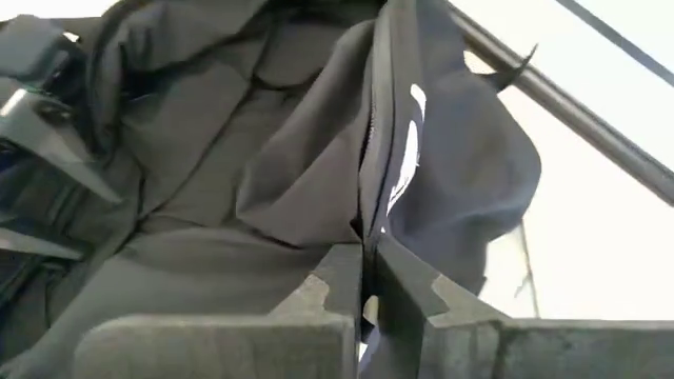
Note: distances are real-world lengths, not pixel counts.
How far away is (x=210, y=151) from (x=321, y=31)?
14.7 cm

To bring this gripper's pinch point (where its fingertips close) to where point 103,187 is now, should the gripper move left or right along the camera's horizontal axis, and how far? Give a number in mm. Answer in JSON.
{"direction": "left", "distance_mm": 168}

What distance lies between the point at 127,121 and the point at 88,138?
0.102ft

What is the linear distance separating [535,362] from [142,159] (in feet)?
0.99

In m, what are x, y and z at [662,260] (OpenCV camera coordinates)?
(0.316, 0.068, 0.327)

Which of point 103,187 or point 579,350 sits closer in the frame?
point 579,350

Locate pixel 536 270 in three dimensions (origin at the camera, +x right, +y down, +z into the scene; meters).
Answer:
(0.187, 0.074, 0.316)

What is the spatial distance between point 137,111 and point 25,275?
14.5 cm

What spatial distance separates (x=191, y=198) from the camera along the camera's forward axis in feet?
0.89

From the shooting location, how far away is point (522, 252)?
12.51 inches

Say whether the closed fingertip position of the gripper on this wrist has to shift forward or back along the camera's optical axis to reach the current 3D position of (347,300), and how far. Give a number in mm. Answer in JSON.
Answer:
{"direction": "back", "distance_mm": 46}

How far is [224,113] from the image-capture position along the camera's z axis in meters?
0.29

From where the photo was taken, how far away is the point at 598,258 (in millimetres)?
323

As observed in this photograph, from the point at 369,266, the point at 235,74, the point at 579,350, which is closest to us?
the point at 579,350

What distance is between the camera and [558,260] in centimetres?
31.9

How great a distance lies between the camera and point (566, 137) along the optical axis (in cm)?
34.6

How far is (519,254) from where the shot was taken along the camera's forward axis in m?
0.32

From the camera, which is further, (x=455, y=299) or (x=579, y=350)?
(x=455, y=299)

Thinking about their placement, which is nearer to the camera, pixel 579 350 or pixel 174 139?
pixel 579 350

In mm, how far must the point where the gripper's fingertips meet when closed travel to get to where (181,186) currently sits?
212

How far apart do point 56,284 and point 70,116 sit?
0.12 m

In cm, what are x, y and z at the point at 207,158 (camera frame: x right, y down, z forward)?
(-10.6, -2.7, 28.1)

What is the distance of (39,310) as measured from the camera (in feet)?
0.80

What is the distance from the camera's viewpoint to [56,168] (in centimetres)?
24.5

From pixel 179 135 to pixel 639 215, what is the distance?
43.8 centimetres

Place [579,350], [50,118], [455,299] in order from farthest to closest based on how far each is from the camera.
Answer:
[50,118] → [455,299] → [579,350]

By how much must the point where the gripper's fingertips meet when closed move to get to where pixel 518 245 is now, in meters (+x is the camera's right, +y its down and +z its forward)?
(0.161, 0.033, 0.210)
